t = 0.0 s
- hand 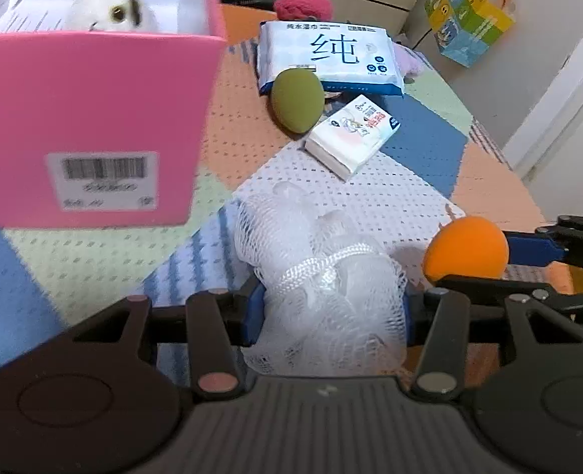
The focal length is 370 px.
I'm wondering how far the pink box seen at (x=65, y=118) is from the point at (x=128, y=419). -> Best guess: 112 mm.
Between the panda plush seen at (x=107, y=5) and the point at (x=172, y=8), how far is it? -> Around 167 mm, point to point.
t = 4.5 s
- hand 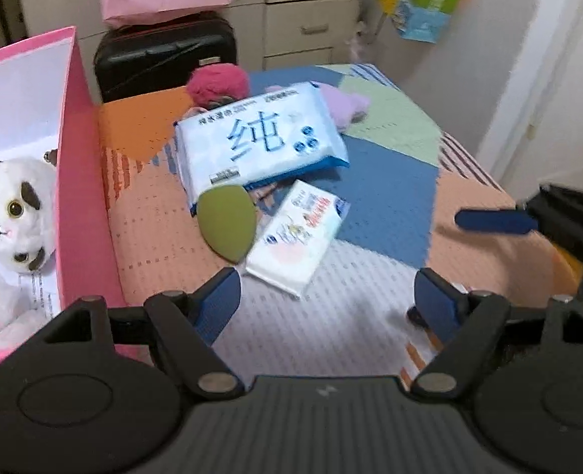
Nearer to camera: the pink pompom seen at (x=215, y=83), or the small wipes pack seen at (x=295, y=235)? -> The small wipes pack is closest.
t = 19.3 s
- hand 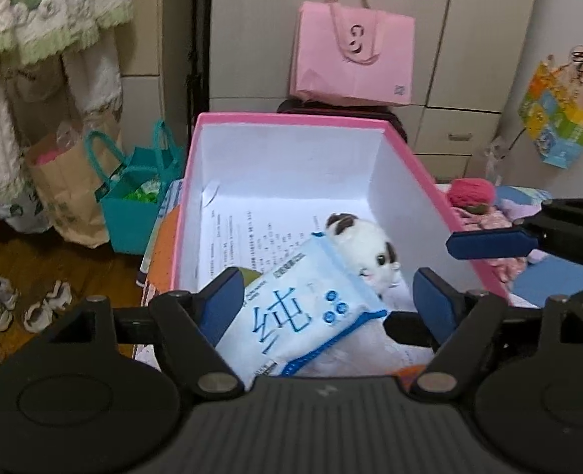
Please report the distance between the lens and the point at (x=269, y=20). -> It's 891 mm away.
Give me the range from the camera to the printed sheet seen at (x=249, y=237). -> Somewhere near 387 mm.
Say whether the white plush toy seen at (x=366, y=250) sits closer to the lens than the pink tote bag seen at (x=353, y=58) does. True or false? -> true
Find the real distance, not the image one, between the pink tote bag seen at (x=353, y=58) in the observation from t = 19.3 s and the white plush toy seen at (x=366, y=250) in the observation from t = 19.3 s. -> Straight line: 756 mm.
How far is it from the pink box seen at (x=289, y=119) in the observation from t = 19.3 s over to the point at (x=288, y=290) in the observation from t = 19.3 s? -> The distance is about 192 mm.
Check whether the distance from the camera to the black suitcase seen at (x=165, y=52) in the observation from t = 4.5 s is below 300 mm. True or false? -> false
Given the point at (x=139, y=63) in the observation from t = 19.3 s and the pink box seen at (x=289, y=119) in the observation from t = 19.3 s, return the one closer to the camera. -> It's the pink box seen at (x=289, y=119) in the observation from t = 19.3 s.
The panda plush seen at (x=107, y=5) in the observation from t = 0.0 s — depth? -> About 184 mm.
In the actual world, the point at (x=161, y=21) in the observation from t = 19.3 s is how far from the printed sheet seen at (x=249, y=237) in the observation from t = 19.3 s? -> Best guess: 919 mm.
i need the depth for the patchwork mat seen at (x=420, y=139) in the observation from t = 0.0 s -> Roughly 317 mm.
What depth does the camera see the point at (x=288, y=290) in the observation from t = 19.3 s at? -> Roughly 263 mm from the viewpoint.
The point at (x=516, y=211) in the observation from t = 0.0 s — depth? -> It's about 302 mm away.
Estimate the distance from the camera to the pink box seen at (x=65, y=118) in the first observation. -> Approximately 116 mm.
